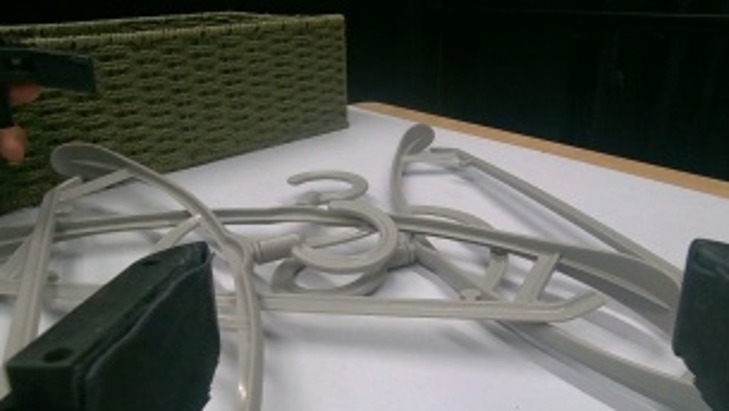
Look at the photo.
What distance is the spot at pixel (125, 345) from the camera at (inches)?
2.6 inches
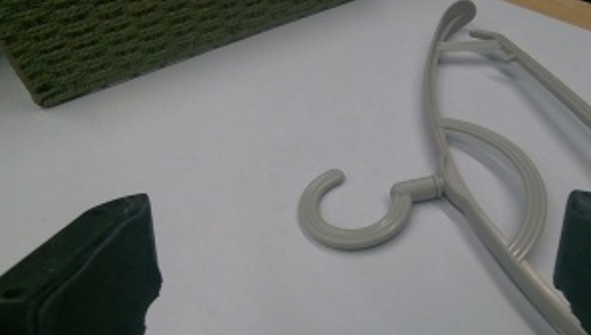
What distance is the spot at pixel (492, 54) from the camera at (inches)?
14.2 inches
